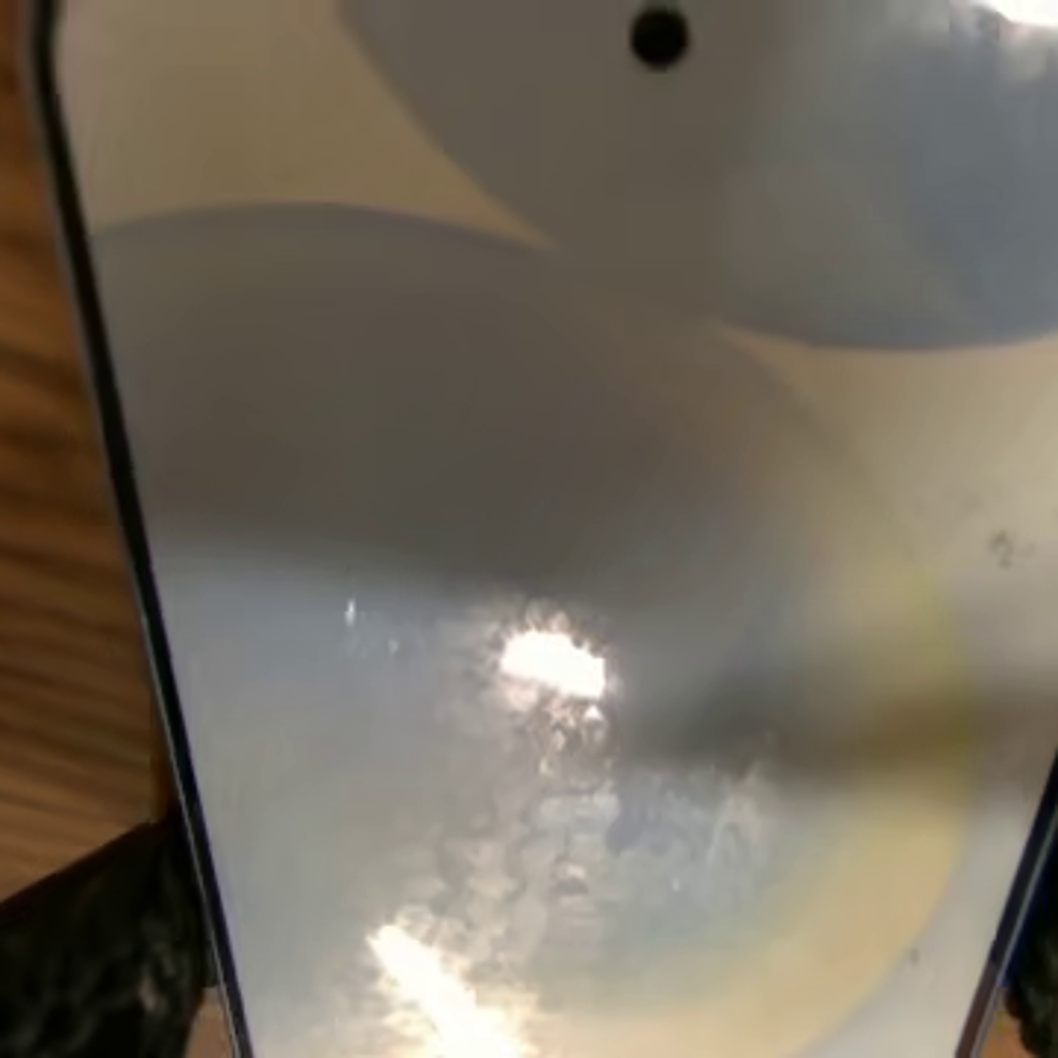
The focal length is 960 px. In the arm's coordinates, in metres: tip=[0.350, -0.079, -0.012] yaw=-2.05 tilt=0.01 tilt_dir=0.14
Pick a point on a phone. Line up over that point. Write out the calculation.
Phone: at (656, 321)
Going straight down, the gripper lands at: (613, 868)
Error right in the image ≈ 0.002 m
Error up in the image ≈ 0.056 m
Image right, in the arm's axes = (cos(yaw), sin(yaw)) = (cos(-2.05), sin(-2.05)) = (-0.461, -0.887)
Image up, in the arm's axes = (-sin(yaw), cos(yaw)) = (0.887, -0.461)
Move = error right · image right + error up · image up = 0.002 · (-0.461, -0.887) + 0.056 · (0.887, -0.461) = (0.049, -0.028) m
New position = tip + move = (0.350, -0.079) + (0.049, -0.028) = (0.399, -0.107) m
Distance to move = √(0.049² + (-0.028)²) = 0.056 m
Lined up before moving (within 0.02 m)? 0.056 ≥ 0.02, so no
